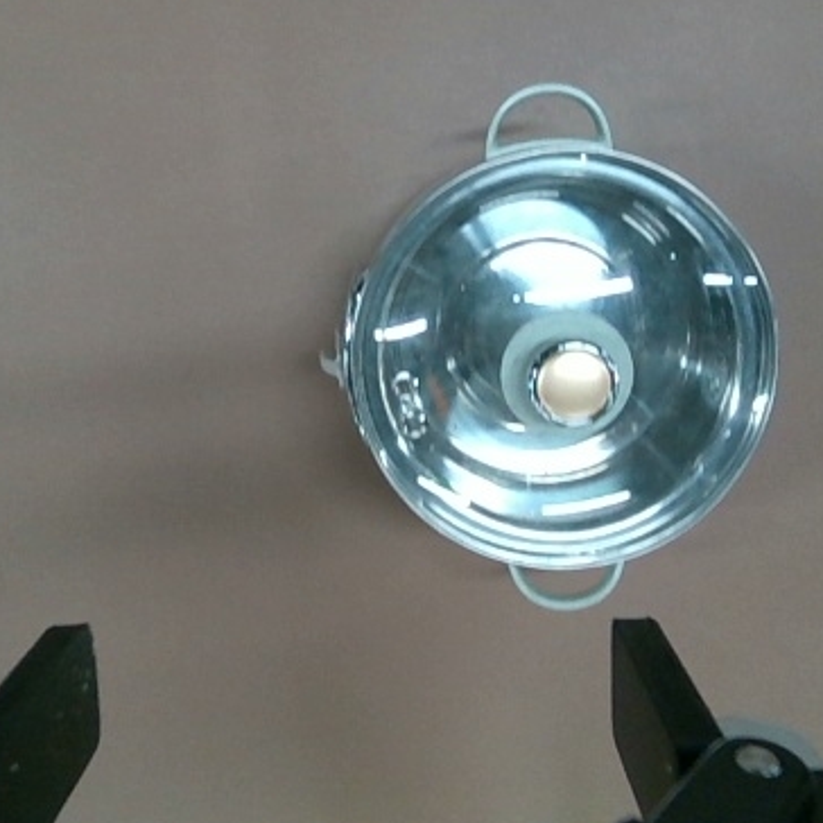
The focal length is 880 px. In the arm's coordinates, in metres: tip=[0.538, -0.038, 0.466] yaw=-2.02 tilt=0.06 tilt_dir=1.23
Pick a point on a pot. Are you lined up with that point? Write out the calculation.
Pot: pixel (555, 365)
Where the gripper would land: (429, 330)
Gap right in the image ≈ 0.068 m
Gap up in the image ≈ 0.000 m
Image right, in the arm's axes = (cos(yaw), sin(yaw)) = (cos(-2.02), sin(-2.02)) = (-0.434, -0.901)
Image up, in the arm's axes = (-sin(yaw), cos(yaw)) = (0.901, -0.434)
Move = gap right · image right + gap up · image up = 0.068 · (-0.434, -0.901) + 0.000 · (0.901, -0.434) = (-0.030, -0.061) m
New position = tip + move = (0.538, -0.038) + (-0.030, -0.061) = (0.508, -0.099) m
Length of the move = √((-0.030)² + (-0.061)²) = 0.068 m
Lined up (within 0.02 m)? 0.068 ≥ 0.02, so no
